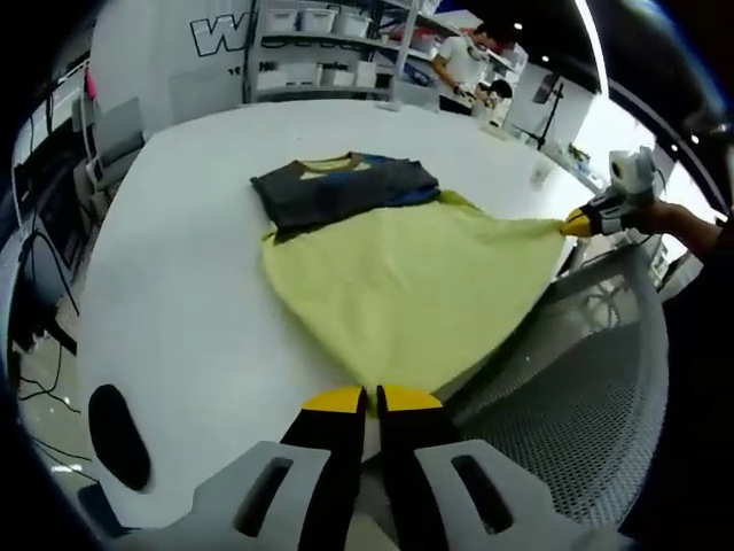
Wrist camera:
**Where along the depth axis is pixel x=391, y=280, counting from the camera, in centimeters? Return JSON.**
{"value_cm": 23.4}

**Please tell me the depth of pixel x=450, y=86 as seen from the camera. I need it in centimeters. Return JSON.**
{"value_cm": 128.9}

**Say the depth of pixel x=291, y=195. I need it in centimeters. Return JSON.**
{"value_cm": 31.0}

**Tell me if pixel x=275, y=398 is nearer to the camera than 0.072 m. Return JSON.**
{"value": false}

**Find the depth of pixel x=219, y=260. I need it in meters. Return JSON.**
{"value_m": 0.243}

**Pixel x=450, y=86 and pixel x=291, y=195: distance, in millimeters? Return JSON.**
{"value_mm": 1708}

